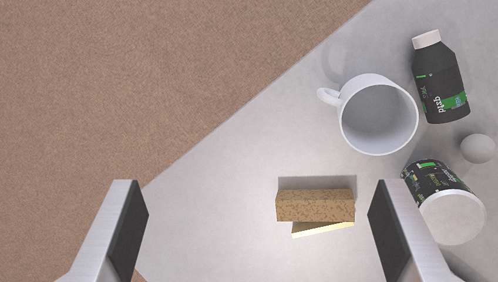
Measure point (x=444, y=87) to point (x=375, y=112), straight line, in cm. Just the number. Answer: 9.2
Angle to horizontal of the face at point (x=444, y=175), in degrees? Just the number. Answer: 90
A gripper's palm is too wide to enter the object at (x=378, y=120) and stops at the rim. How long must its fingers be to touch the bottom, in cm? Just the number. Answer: 9.2
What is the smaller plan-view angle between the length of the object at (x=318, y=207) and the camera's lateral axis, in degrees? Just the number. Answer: 6
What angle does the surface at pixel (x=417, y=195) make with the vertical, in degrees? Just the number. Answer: 0
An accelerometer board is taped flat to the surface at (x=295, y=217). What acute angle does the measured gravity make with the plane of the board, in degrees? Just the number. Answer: 90
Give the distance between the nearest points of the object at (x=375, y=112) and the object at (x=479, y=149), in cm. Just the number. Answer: 8.7
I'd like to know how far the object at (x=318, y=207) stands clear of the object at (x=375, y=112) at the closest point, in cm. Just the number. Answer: 8.9
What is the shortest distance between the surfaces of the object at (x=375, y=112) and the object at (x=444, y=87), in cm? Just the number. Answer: 1.9
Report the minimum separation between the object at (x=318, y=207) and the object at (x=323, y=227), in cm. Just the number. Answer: 0.5
